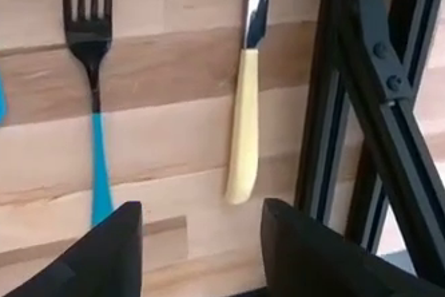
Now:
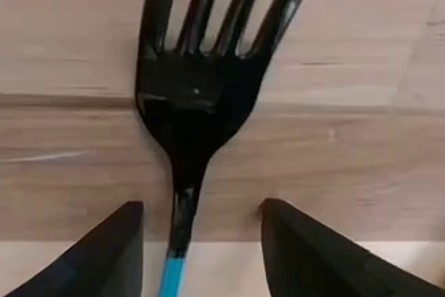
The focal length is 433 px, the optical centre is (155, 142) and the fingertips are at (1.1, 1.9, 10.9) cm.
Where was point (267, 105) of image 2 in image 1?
[117, 39]
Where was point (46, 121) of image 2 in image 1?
[33, 58]
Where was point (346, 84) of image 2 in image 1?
[144, 26]
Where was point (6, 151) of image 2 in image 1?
[18, 75]
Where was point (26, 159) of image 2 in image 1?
[27, 78]
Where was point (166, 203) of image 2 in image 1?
[87, 92]
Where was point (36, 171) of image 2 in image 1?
[32, 84]
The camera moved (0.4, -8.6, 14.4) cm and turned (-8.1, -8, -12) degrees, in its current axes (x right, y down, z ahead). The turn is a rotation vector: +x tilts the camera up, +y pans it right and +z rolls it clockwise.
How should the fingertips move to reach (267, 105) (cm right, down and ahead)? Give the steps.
In image 1: (117, 39)
Lens distortion: small
Without the rotation = (117, 39) rotated by (8.1, 8, 12) degrees = (207, -28)
Disparity in y = -28 - 105 = -133 px
Pixels from centre = -28 - 142 = -170 px
Depth = (focal length * move down - pixels from centre * move ahead) / disparity = (433 * (-8.6) - (-170) * 14.4) / (-133) = (-3723.8 - (-2448)) / (-133) = -1275.8 / (-133) = 9.6 cm
Right of the camera = (x - centre x) * depth / focal length = (267 - 155) * 9.6 / 433 = 2.5 cm
Down from the camera = (y - centre y) * depth / focal length = (105 - 142) * 9.6 / 433 = -0.8 cm
From the fingertips = (right, down, depth) - fingertips = (2.5, -0.8, 9.6) - (1.1, 1.9, 10.9) = (1.4, -2.7, -1.3) cm
Is that point where the fingertips would close? no
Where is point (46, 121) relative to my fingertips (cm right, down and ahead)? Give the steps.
In image 1: (33, 58)
Lens distortion: small
Without the rotation = (33, 58) rotated by (8.1, 8, 12) degrees = (119, -22)
Disparity in y = -22 - 121 = -143 px
Pixels from centre = -22 - 142 = -164 px
Depth = (focal length * move down - pixels from centre * move ahead) / disparity = (433 * (-8.6) - (-164) * 14.4) / (-143) = (-3723.8 - (-2361.6)) / (-143) = -1362.2 / (-143) = 9.5 cm
Right of the camera = (x - centre x) * depth / focal length = (46 - 155) * 9.5 / 433 = -2.4 cm
Down from the camera = (y - centre y) * depth / focal length = (121 - 142) * 9.5 / 433 = -0.5 cm
From the fingertips = (right, down, depth) - fingertips = (-2.4, -0.5, 9.5) - (1.1, 1.9, 10.9) = (-3.5, -2.4, -1.4) cm
Is that point where the fingertips would close? no
